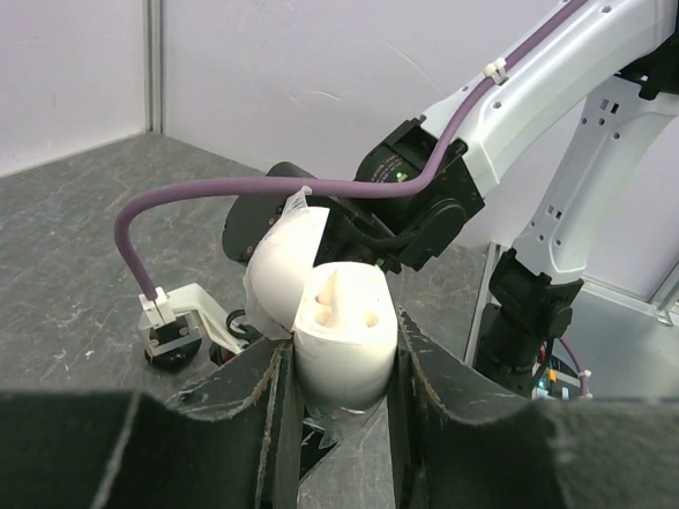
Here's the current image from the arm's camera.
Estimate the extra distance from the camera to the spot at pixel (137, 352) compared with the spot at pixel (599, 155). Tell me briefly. It's 8.1 centimetres deeper.
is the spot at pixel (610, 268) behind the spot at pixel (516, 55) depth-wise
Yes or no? yes
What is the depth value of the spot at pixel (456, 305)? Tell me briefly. It's roughly 64.0 centimetres from the lens.
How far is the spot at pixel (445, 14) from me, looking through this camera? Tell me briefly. I'd estimate 68.1 centimetres.
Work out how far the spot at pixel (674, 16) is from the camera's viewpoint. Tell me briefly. Looks like 29.1 centimetres.
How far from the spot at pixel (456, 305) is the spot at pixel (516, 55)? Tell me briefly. About 39.8 centimetres, straight-line.
